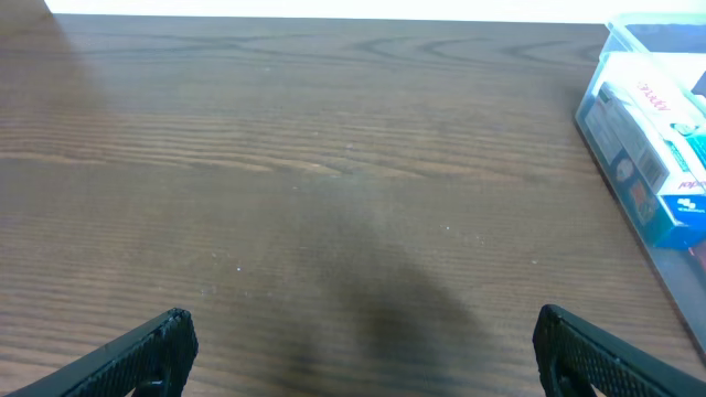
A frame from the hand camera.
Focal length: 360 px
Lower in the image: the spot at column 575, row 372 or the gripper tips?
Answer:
the spot at column 575, row 372
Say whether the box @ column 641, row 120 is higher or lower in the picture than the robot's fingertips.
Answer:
higher
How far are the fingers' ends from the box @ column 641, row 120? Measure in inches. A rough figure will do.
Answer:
12
